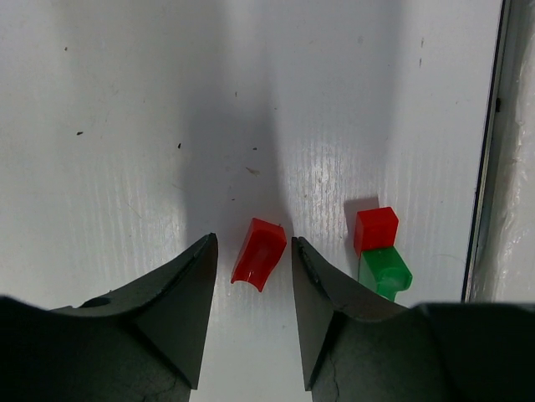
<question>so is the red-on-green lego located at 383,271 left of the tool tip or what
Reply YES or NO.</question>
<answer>NO</answer>
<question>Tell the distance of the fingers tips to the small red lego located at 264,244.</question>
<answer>About 0.6 cm</answer>
